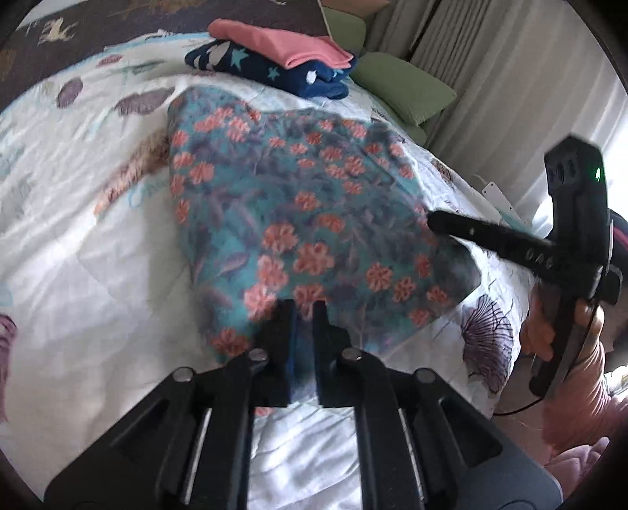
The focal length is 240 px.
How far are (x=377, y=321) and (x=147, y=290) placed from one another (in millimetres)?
135

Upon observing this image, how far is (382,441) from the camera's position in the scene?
4.1 centimetres

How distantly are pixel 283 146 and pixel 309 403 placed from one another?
0.669 ft

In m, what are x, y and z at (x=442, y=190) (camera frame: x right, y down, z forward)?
(0.236, -0.098, 0.357)

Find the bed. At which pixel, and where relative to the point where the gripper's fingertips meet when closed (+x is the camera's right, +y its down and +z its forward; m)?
[98,235], offset (-0.147, -0.044, -0.004)

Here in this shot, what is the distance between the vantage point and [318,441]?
98 mm

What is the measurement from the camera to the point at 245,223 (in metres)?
0.134

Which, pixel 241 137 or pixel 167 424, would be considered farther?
pixel 241 137

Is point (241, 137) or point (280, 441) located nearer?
point (280, 441)

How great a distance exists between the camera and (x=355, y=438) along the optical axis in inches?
4.04

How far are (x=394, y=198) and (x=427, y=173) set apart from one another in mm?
249

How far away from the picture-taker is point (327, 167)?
0.200 m

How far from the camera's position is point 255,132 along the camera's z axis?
21.0cm

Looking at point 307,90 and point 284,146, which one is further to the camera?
point 307,90

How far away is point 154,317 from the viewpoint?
4.45 inches

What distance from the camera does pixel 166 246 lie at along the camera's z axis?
0.139 metres

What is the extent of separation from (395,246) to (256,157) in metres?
0.127

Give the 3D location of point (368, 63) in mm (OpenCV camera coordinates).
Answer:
(321, -922, 918)
